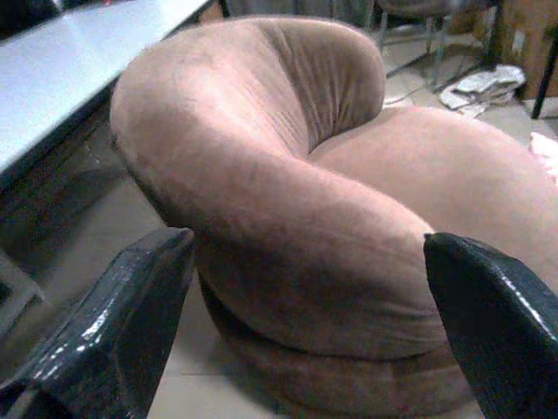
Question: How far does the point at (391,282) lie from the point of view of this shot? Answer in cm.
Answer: Around 34.4 cm

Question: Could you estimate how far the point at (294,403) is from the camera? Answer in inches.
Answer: Around 25.4 in

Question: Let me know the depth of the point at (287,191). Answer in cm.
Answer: Around 35.3 cm

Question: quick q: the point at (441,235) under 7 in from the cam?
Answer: Yes

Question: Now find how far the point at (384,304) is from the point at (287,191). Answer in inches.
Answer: Around 6.2 in

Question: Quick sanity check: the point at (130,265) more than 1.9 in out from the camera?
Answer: Yes

